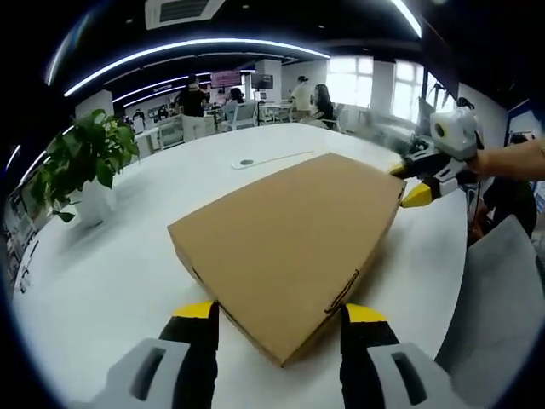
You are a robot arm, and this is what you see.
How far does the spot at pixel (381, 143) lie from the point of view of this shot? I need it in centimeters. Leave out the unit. 197.8
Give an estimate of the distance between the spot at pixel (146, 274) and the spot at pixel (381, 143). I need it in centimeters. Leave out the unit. 262.4
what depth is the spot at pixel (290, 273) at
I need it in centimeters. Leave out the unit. 11.0
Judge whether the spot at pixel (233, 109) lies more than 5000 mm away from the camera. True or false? False.
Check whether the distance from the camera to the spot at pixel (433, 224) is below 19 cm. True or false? False.
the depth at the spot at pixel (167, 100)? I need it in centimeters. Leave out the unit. 418.7
